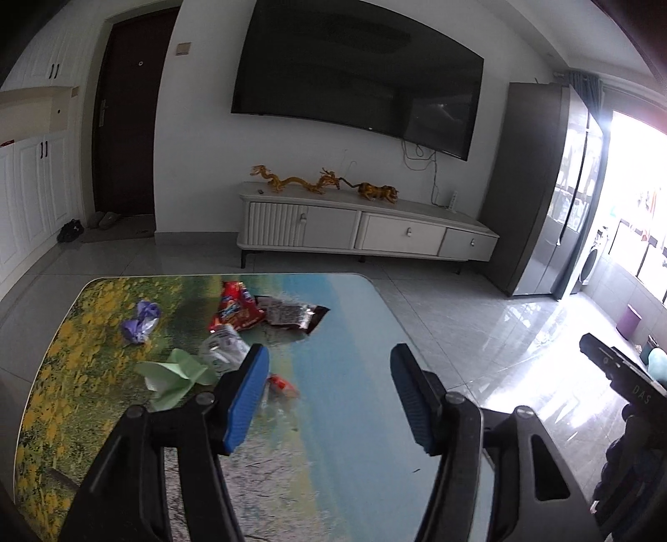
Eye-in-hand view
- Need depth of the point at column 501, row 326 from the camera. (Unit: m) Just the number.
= 1.30
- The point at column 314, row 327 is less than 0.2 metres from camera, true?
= no
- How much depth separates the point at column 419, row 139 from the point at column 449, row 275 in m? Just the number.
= 0.36
